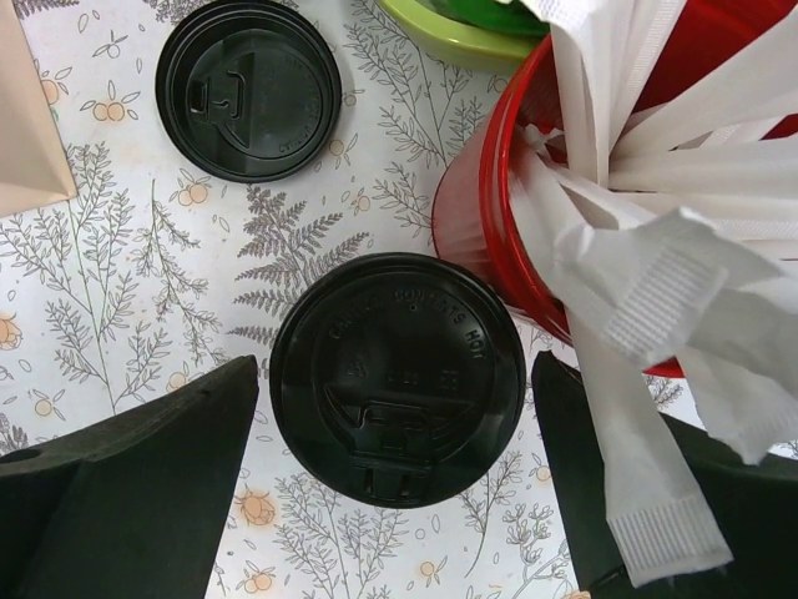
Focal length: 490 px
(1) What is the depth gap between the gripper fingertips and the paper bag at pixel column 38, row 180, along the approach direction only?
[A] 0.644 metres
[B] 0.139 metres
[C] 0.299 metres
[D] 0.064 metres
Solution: B
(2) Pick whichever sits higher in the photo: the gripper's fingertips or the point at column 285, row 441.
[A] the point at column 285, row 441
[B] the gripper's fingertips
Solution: B
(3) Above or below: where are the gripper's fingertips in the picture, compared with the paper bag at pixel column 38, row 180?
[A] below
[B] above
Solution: A
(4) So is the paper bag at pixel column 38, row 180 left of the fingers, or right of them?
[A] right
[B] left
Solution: B
